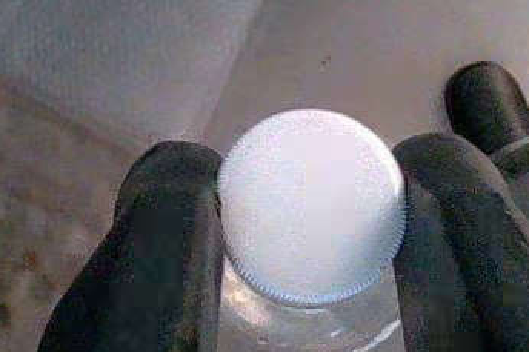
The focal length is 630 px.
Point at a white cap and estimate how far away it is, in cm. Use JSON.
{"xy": [312, 200], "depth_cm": 9.0}
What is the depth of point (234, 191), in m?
0.091
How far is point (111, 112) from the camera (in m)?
0.698
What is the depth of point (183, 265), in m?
0.067
